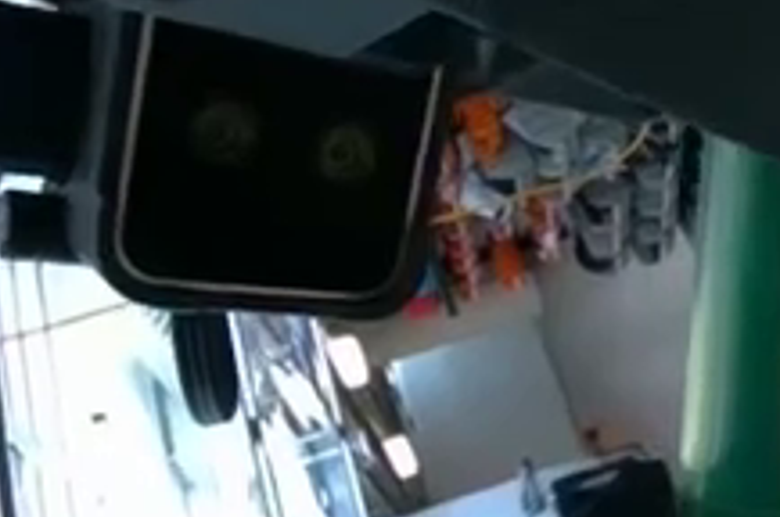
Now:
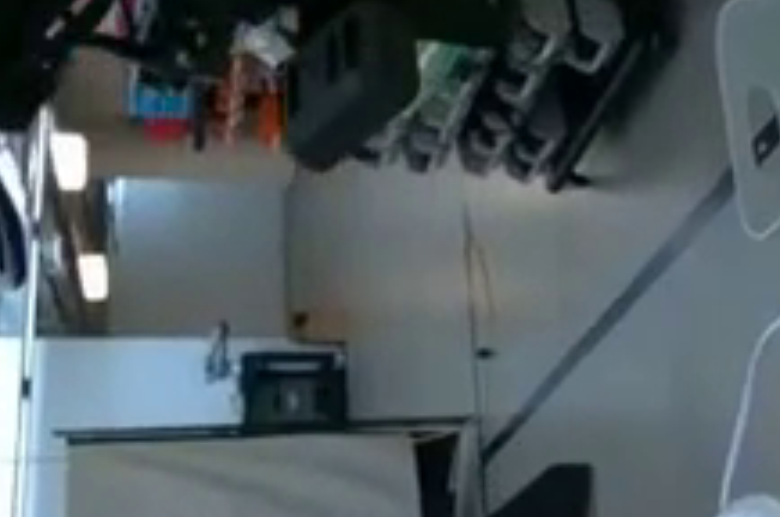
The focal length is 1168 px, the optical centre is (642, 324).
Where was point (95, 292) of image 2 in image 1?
[407, 469]
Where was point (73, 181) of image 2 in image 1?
[357, 377]
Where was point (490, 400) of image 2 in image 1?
out of view
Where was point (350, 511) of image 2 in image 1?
out of view
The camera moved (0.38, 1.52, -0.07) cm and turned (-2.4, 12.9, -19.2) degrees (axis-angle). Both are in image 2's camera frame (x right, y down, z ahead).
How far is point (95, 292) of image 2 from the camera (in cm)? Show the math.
Match in image 1: (407, 469)
Lens distortion: small
With the camera's turn undone = (407, 469) rotated by (2.4, -12.9, 19.2) degrees = (91, 292)
Disparity in x = 91 - 95 = -4 px, too small to triangulate
Depth by eye ~ 441.8 cm
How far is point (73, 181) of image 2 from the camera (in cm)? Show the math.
Match in image 1: (357, 377)
Lens distortion: small
With the camera's turn undone = (357, 377) rotated by (2.4, -12.9, 19.2) degrees = (68, 180)
Disparity in x = 68 - 73 = -5 px, too small to triangulate
Depth by eye ~ 446.3 cm
